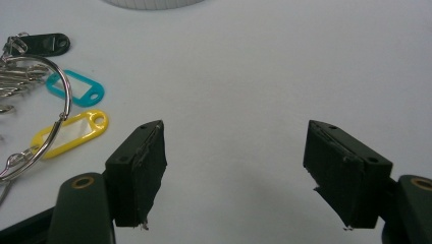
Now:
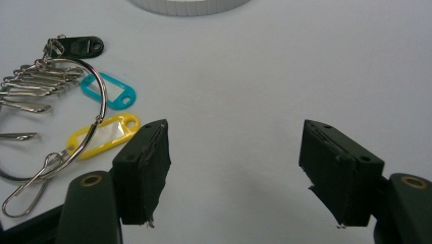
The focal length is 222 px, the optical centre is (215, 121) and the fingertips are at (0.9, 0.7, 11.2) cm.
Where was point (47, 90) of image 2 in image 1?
[9, 91]
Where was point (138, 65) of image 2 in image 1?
[106, 61]
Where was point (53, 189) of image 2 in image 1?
[17, 191]
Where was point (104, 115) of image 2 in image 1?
[69, 112]
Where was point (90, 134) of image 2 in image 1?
[53, 132]
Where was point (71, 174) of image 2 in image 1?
[37, 174]
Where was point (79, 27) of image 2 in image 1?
[44, 24]
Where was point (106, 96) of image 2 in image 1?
[71, 93]
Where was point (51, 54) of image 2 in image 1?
[11, 52]
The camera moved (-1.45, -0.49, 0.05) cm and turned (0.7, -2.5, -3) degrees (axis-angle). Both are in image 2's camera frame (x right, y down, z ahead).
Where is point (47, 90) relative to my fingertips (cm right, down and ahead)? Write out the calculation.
Match in image 1: (9, 91)
Lens distortion: small
With the camera's turn undone = (9, 91) rotated by (-0.7, 2.5, 3) degrees = (28, 85)
Disparity in x = 28 - 47 = -19 px
Pixels from centre = 28 - 215 = -187 px
Depth = (focal length * move right - pixels from centre * move ahead) / disparity = (222 * (-1.45) - (-187) * 0.05) / (-19) = (-321.9 - (-9.35)) / (-19) = -312.55 / (-19) = 16.4 cm
Right of the camera = (x - centre x) * depth / focal length = (47 - 215) * 16.4 / 222 = -12.4 cm
Down from the camera = (y - centre y) * depth / focal length = (90 - 121) * 16.4 / 222 = -2.3 cm
Offset = (right, down, depth) - fingertips = (-12.4, -2.3, 16.4) - (0.9, 0.7, 11.2) = (-13.3, -3.0, 5.2) cm
Would the fingertips close on that exact spot? no
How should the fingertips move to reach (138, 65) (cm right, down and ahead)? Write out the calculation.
Match in image 1: (106, 61)
Lens distortion: small
With the camera's turn undone = (106, 61) rotated by (-0.7, 2.5, 3) degrees = (121, 60)
Disparity in x = 121 - 138 = -17 px
Pixels from centre = 121 - 215 = -94 px
Depth = (focal length * move right - pixels from centre * move ahead) / disparity = (222 * (-1.45) - (-94) * 0.05) / (-17) = (-321.9 - (-4.7)) / (-17) = -317.2 / (-17) = 18.7 cm
Right of the camera = (x - centre x) * depth / focal length = (138 - 215) * 18.7 / 222 = -6.5 cm
Down from the camera = (y - centre y) * depth / focal length = (65 - 121) * 18.7 / 222 = -4.7 cm
Offset = (right, down, depth) - fingertips = (-6.5, -4.7, 18.7) - (0.9, 0.7, 11.2) = (-7.4, -5.4, 7.5) cm
Would the fingertips close on that exact spot? no
